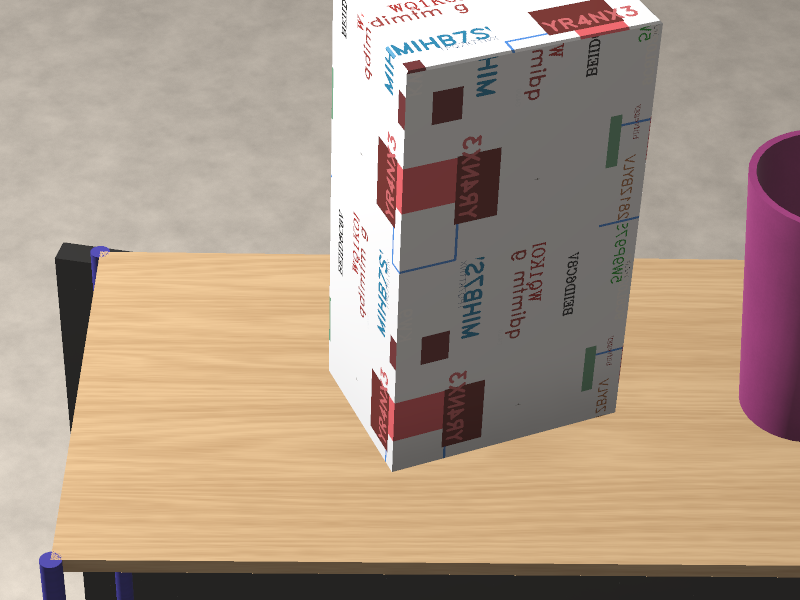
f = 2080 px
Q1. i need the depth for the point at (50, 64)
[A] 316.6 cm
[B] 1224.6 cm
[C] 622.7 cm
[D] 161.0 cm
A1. [A]

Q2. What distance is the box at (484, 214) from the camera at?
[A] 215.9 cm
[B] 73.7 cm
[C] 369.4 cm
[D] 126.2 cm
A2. [B]

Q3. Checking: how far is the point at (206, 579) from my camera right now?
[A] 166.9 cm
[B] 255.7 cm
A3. [A]

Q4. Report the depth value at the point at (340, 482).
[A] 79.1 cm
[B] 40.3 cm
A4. [A]

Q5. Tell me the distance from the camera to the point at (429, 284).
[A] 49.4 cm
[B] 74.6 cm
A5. [B]

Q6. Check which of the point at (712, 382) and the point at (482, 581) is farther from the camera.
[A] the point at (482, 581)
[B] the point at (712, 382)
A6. [A]

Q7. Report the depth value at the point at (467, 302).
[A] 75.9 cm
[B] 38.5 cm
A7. [A]

